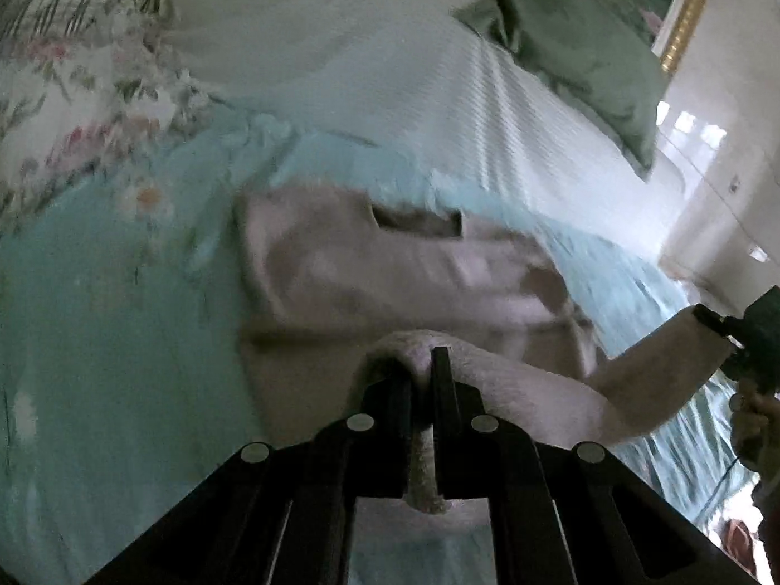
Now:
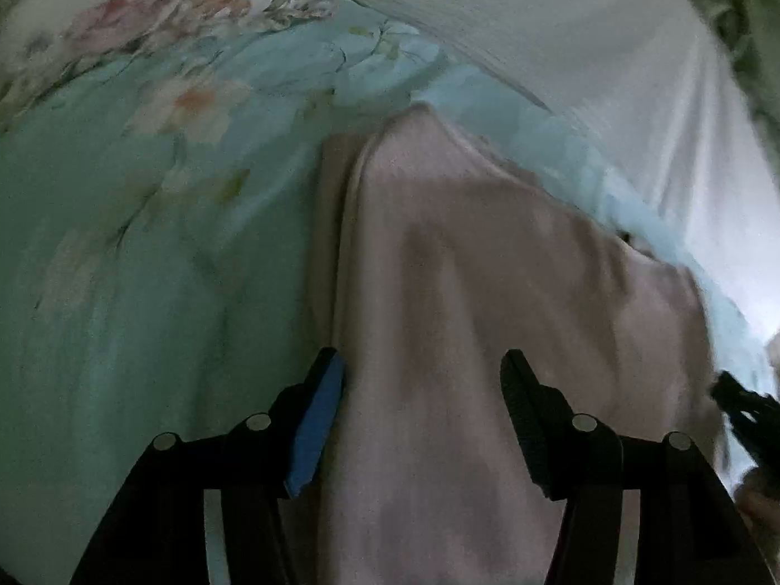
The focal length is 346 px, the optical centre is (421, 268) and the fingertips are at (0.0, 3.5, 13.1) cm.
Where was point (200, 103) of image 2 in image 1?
[153, 198]
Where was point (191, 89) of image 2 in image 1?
[143, 191]
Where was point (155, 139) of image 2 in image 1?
[136, 224]
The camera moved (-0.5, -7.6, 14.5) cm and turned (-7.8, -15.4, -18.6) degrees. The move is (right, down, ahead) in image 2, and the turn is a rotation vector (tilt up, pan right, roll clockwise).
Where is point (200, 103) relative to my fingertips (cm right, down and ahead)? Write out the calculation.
Match in image 1: (153, 198)
Lens distortion: too large to triangulate
Depth by eye: about 20.0 cm
Right of the camera: about -16.6 cm
Down from the camera: about -12.4 cm
From the fingertips = (right, down, depth) - fingertips = (-16.6, -12.4, 20.0) - (0.0, 3.5, 13.1) = (-16.6, -15.9, 6.9) cm
If I closed now, would that point be between the fingertips? no
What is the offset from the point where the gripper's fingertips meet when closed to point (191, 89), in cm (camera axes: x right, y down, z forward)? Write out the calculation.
Match in image 1: (143, 191)
Lens distortion: too large to triangulate
Depth by eye: about 20.2 cm
Right of the camera: about -18.2 cm
Down from the camera: about -14.2 cm
From the fingertips = (right, down, depth) - fingertips = (-18.2, -14.2, 20.2) - (0.0, 3.5, 13.1) = (-18.2, -17.7, 7.1) cm
If I closed now, would that point be between the fingertips? no
